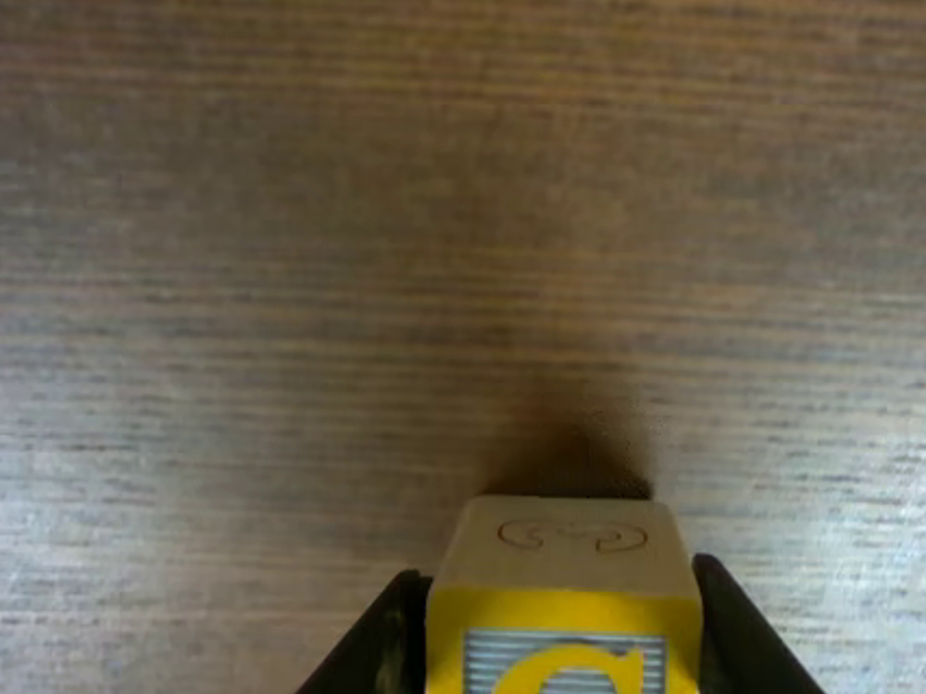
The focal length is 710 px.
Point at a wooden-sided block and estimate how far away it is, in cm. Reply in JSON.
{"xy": [566, 608], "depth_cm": 7.7}
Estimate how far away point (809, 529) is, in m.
0.108
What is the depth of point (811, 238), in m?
0.093
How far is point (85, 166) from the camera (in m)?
0.088
